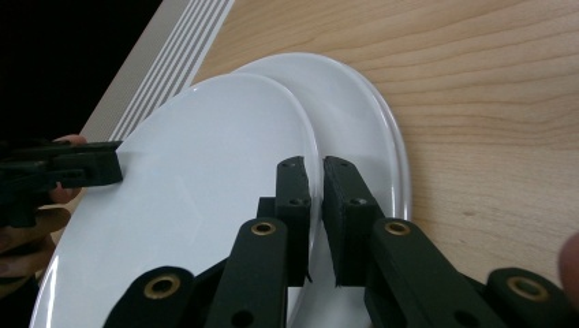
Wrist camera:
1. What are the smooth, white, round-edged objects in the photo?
They are plates.
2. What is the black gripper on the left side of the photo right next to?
It is at the left edge of the upper white plate.
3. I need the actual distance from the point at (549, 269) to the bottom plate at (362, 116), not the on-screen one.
7.8 cm
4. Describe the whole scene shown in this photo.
Two white plates are seen close up over a light wood-grain surface, one overlapping the other. Black gripper jaws reach in from the bottom, and another black gripper reaches in from the left with a hand partly visible beside it. The upper left corner is very dark.
